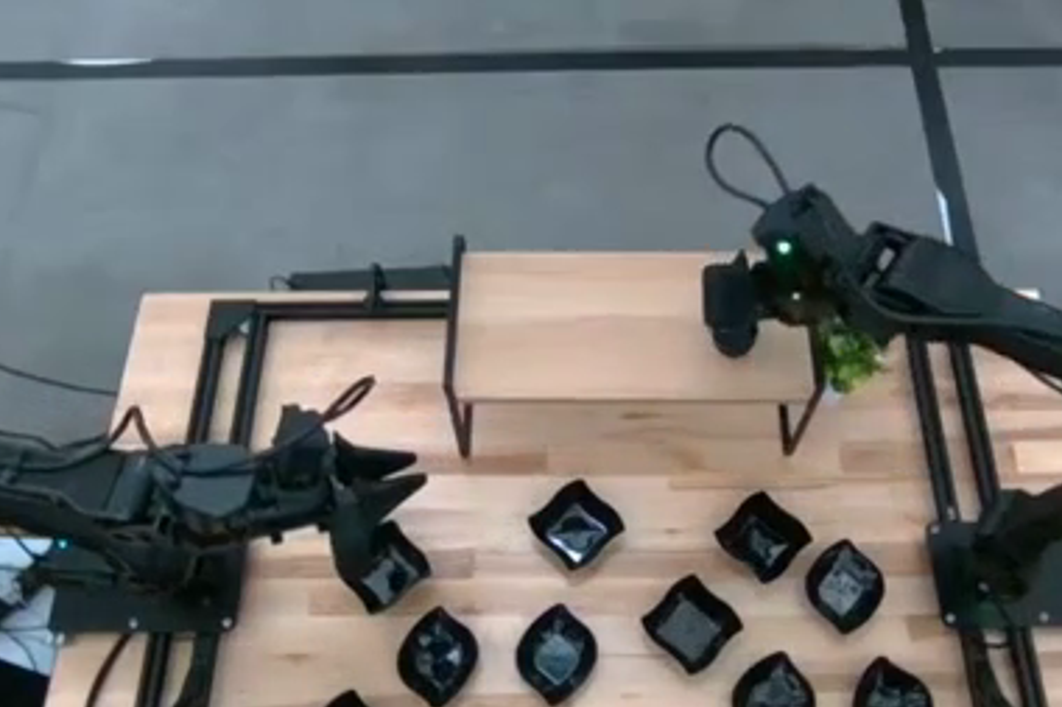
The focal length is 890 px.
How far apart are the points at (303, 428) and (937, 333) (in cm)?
52.9
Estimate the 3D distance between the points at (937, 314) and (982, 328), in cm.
3.7
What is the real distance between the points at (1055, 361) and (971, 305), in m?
0.075
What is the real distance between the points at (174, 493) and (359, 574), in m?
0.166
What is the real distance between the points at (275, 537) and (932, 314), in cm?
58.8
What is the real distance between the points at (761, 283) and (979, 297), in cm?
22.9
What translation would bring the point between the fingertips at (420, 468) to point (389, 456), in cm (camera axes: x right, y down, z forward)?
-2.9, -1.1, -0.2
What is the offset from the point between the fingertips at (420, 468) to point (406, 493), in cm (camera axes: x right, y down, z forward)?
-1.0, 2.3, -2.0
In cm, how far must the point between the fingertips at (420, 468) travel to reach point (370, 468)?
4.8
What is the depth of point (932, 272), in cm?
70.3
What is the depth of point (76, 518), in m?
0.872
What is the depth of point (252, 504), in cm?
76.6
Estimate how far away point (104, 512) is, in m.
0.733
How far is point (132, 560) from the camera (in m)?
0.880
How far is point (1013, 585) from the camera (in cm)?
92.9
